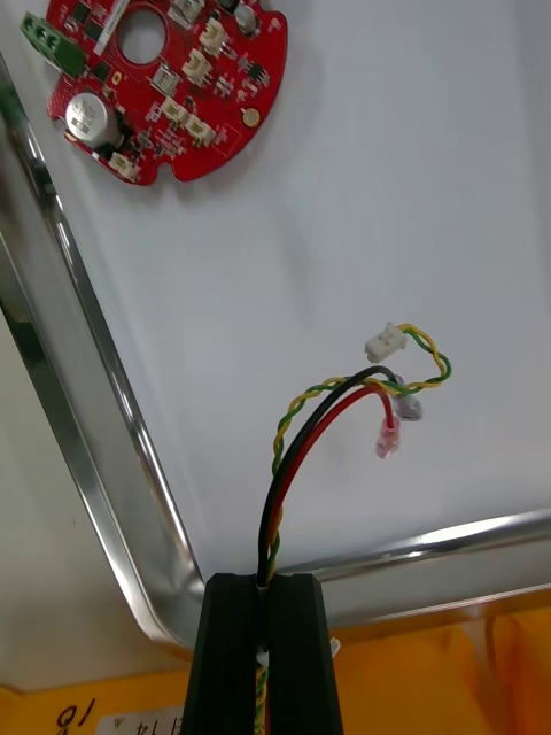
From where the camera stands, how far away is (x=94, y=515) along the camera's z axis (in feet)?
0.621

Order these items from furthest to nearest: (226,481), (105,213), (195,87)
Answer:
(226,481) > (105,213) > (195,87)

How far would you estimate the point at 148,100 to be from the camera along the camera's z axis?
0.165m

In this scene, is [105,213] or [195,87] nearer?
[195,87]

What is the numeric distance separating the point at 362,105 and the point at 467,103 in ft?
0.132

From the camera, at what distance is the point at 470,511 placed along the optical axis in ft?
0.712

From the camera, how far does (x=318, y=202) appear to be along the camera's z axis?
0.182 m

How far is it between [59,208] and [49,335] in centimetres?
5.4

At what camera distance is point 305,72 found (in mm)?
170

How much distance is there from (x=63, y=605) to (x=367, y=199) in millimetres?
256

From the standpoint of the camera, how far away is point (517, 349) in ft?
0.640

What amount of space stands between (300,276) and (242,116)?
0.208 ft

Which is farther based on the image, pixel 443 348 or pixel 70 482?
pixel 70 482

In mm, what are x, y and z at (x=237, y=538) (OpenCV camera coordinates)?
(-14, 85, 225)

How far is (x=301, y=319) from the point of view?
195mm

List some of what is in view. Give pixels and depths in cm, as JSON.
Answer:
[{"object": "metal tray", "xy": [102, 379], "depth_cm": 19.6}, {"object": "round red circuit board", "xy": [171, 79], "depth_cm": 16.2}]

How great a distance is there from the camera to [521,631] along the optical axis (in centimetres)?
22.0

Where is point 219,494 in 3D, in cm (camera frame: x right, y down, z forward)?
(-2.2, 6.1, 21.9)
